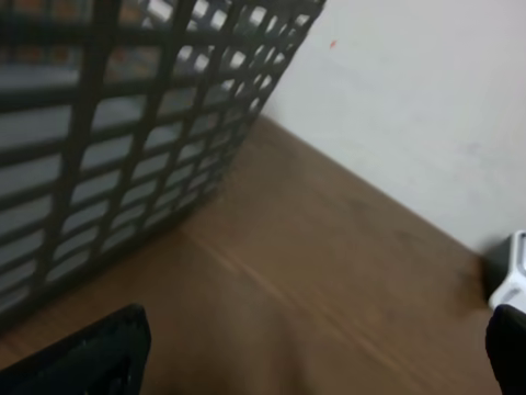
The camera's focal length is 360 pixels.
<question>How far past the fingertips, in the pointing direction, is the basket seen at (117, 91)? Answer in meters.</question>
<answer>0.074 meters</answer>
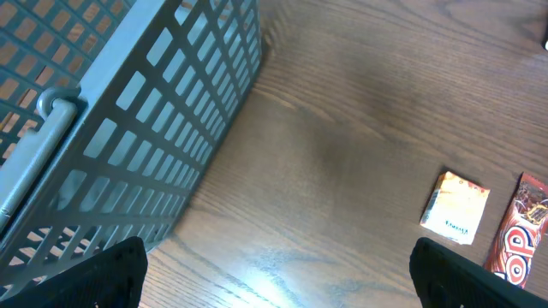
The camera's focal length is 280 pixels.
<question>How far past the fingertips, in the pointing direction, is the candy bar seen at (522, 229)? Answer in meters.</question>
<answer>0.181 meters</answer>
